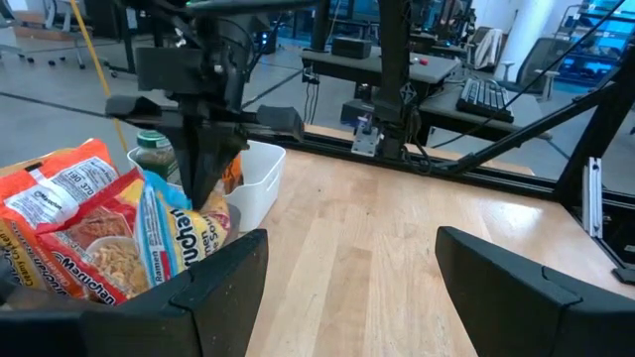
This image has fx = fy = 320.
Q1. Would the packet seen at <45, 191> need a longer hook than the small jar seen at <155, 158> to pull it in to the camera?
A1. No.

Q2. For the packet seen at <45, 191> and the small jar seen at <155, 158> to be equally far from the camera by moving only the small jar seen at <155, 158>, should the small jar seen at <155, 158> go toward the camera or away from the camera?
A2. Toward the camera.

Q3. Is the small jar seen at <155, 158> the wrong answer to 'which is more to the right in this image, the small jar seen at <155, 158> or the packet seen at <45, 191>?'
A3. No.

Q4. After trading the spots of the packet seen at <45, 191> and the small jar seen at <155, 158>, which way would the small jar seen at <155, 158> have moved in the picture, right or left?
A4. Left.

